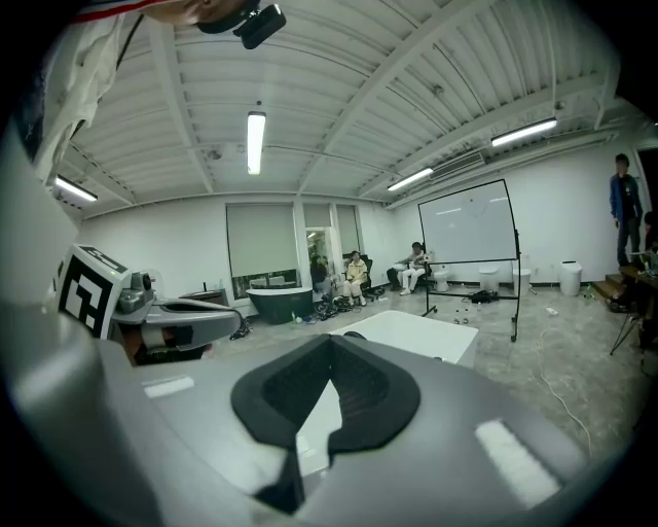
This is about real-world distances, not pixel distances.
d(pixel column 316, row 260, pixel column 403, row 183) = 264cm
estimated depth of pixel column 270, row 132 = 162cm
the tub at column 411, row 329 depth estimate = 103cm
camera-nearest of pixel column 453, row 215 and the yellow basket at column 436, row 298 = Not in this picture
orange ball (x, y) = Orange ball not found
